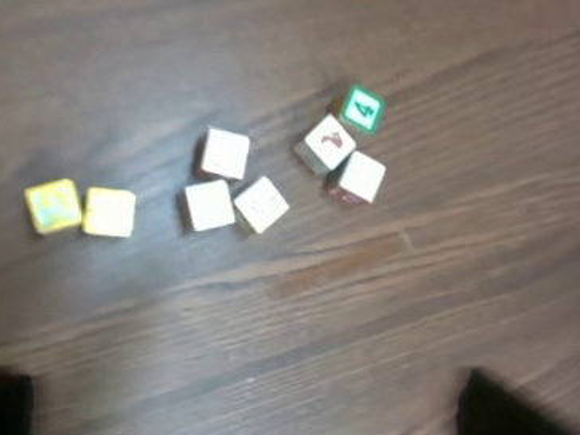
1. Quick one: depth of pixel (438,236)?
about 46 centimetres
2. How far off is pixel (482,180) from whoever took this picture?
about 48 centimetres
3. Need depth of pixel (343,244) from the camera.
about 42 centimetres
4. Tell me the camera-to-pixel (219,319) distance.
about 38 centimetres
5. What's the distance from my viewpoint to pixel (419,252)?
about 45 centimetres
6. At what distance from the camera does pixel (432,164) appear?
about 46 centimetres
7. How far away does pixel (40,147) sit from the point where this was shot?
about 34 centimetres
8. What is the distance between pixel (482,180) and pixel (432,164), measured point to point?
about 5 centimetres
